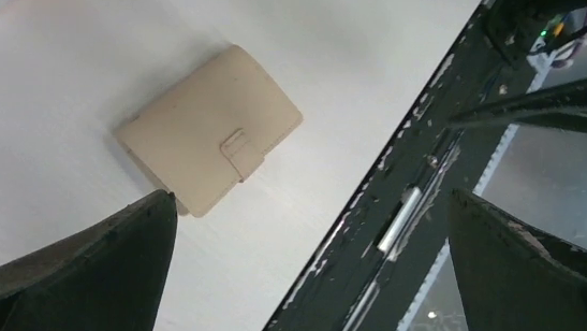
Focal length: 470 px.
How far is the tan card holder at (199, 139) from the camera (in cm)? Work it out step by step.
True span ≈ 10.7 cm
Edge pixels: (153, 179), (271, 78)
Apparent span = √((271 - 153)² + (179 - 78)²) = 155 px
Depth = focal length × true span / apparent span = 470 × 10.7 / 155 = 32.4 cm
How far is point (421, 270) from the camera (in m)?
0.44
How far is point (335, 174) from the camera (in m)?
0.39
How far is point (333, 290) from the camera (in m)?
0.39
